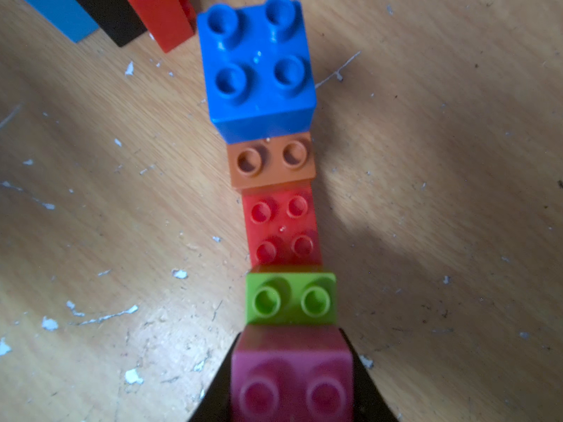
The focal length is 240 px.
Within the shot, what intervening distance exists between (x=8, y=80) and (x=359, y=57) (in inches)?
7.60

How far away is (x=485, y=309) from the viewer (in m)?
0.123

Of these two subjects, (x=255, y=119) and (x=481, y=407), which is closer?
(x=255, y=119)

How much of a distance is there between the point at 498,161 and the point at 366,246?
8.5 centimetres

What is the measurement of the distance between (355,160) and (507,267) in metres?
0.096

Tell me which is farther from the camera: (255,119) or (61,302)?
(61,302)

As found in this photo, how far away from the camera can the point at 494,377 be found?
12.2 cm

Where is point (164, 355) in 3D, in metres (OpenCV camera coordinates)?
(-0.060, 0.069, 0.121)

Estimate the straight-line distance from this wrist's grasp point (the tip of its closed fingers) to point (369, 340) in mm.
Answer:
53

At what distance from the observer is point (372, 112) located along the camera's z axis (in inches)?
5.06

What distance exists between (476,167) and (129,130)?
0.188 metres

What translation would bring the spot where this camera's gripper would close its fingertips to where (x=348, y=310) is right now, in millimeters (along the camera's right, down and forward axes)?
(34, -2, 27)

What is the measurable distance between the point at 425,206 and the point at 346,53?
89 mm

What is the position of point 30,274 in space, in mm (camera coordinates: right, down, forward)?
(-131, 31, 122)

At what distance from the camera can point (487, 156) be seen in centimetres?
12.8

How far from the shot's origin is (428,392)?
121 millimetres

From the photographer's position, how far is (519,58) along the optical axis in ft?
0.432

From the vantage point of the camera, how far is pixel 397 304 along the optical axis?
0.123m

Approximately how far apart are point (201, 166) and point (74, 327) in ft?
0.332

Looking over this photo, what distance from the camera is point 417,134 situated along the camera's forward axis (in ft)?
0.421

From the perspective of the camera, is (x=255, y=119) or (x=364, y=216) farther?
(x=364, y=216)

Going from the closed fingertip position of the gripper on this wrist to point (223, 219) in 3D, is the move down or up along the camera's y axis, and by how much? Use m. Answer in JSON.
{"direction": "up", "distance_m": 0.046}

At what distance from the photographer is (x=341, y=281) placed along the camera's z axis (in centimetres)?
12.3

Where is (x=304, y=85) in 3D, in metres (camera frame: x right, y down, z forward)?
(0.007, -0.034, 0.069)

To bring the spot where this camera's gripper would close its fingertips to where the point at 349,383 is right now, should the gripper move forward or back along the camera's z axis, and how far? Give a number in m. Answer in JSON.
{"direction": "back", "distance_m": 0.035}
